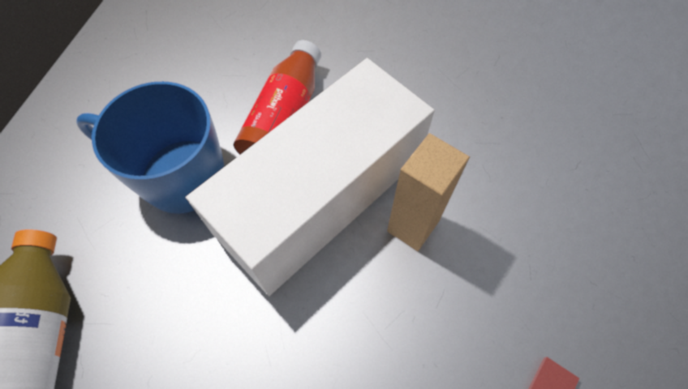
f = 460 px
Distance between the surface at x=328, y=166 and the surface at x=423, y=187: 3.2 inches
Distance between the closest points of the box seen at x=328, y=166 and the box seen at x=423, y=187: 0.9 inches
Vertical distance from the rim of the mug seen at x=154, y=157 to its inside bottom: 3.1 inches
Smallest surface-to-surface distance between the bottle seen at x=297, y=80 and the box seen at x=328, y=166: 0.2 inches
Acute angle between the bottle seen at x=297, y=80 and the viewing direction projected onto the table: 20 degrees
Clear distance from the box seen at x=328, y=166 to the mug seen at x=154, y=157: 0.9 inches
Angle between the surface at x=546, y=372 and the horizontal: 0 degrees
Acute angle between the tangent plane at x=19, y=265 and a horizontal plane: 35 degrees
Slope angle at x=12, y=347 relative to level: 37 degrees
